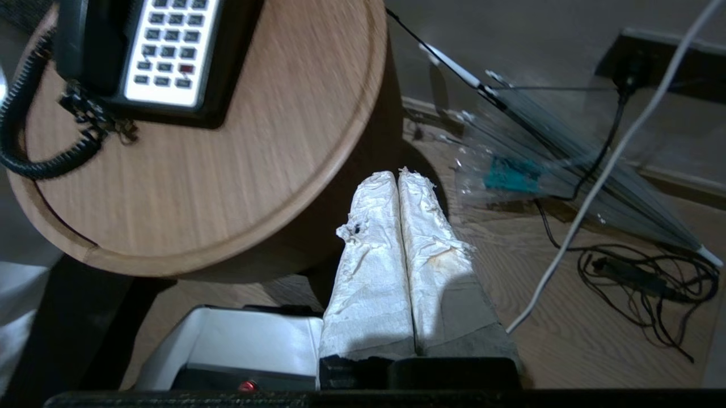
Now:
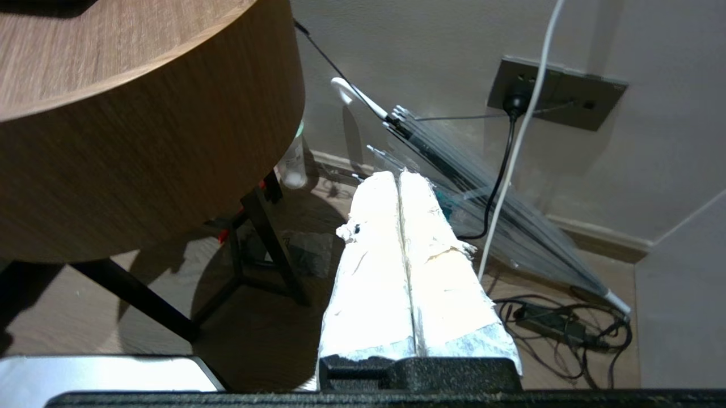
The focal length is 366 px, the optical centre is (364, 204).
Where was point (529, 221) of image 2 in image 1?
[623, 187]
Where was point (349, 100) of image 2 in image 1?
[437, 61]
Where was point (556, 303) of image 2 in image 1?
[640, 253]
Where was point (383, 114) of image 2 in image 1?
[474, 83]
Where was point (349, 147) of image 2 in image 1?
[434, 94]
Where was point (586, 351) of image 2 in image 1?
[662, 300]
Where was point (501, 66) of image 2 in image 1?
[618, 40]
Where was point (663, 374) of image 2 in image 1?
out of view
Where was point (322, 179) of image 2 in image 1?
[406, 120]
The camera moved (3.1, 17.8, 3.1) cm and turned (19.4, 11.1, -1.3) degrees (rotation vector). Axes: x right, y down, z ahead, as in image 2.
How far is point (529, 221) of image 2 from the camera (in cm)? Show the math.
In image 1: (623, 187)
Lens distortion: small
Without the rotation = (623, 187) rotated by (-19.4, -11.1, 1.3) degrees = (535, 314)
Disparity in y = 314 - 221 = 93 px
Pixels from centre = 314 - 204 = 110 px
Depth = (focal length × move down - pixels from centre × move ahead) / disparity = (366 × 17.8 - 110 × 3.1) / 93 = (6514.8 - 341) / 93 = 6173.8 / 93 = 66.4 cm
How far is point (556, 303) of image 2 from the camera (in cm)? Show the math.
In image 1: (640, 253)
Lens distortion: small
Without the rotation = (640, 253) rotated by (-19.4, -11.1, 1.3) degrees = (561, 382)
Disparity in y = 382 - 303 = 79 px
Pixels from centre = 382 - 204 = 178 px
Depth = (focal length × move down - pixels from centre × move ahead) / disparity = (366 × 17.8 - 178 × 3.1) / 79 = (6514.8 - 551.8) / 79 = 5963 / 79 = 75.5 cm
